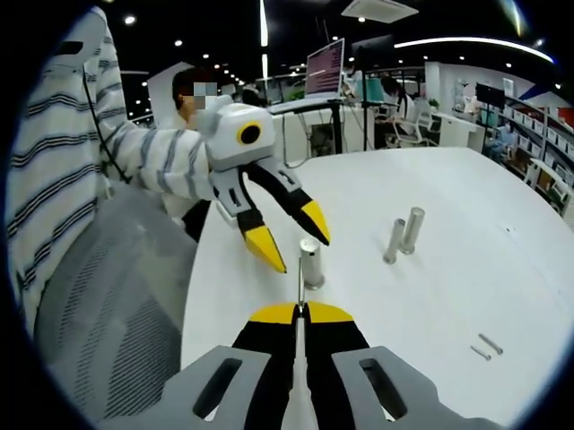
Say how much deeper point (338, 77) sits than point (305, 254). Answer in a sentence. Subtracting the depth of point (305, 254) from that of point (338, 77) gives 12.6 inches.
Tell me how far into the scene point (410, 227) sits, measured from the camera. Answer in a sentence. Point (410, 227) lies at roughly 8.3 inches from the camera.
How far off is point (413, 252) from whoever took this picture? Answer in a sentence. The camera is separated from point (413, 252) by 9.0 inches.
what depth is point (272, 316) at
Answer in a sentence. From where the picture was taken, point (272, 316) is about 3.5 inches away.
